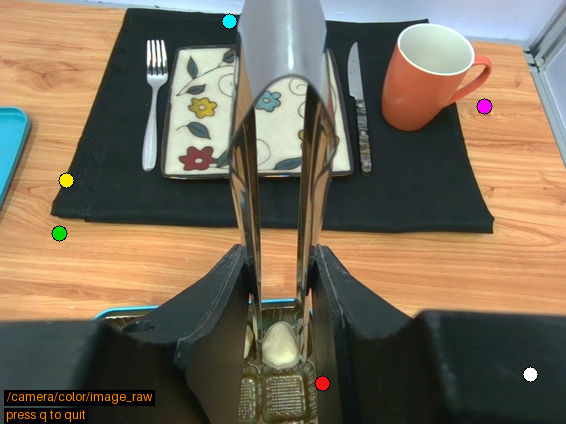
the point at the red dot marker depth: 9 centimeters
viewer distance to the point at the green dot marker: 39 centimeters
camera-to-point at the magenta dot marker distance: 52 centimeters
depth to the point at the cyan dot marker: 56 centimeters
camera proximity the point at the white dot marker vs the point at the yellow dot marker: The point at the white dot marker
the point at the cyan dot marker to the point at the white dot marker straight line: 61 centimeters
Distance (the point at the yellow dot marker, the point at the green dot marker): 6 centimeters
